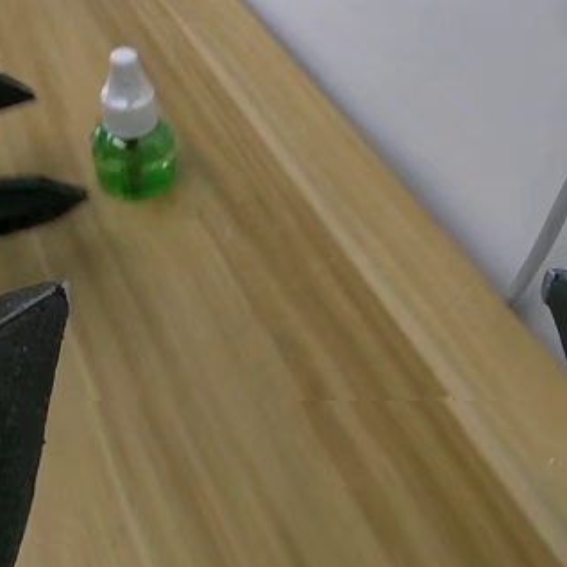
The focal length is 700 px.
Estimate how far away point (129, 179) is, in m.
0.358
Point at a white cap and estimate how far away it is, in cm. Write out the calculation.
Position in the image: (131, 113)
Edge pixels: (125, 47), (132, 138)
Apparent span = √((132 - 125)² + (138 - 47)²) = 91 px
Physical span ≈ 4.4 cm
Depth = focal length · physical span / apparent span = 700 · 4.4 / 91 = 33.8 cm
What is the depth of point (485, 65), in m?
0.323
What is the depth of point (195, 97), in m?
0.428
